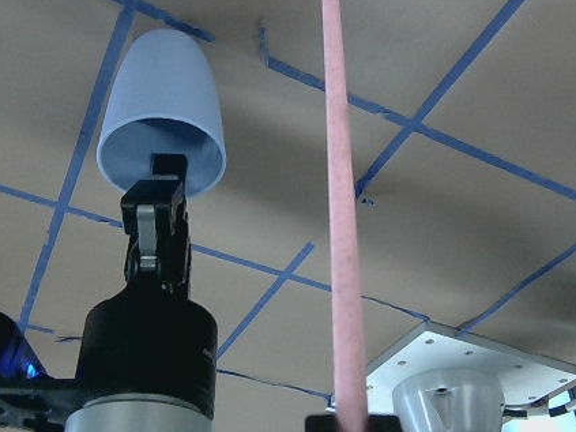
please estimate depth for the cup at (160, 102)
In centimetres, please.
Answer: Roughly 39.3 cm
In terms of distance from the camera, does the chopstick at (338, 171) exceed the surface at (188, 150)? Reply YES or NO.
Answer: NO
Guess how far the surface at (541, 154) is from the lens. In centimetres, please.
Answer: Roughly 54.9 cm
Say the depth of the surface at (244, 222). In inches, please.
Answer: Roughly 24.5 in
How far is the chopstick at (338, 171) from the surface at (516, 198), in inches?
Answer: Roughly 17.3 in
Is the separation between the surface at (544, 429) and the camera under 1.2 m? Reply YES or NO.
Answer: YES
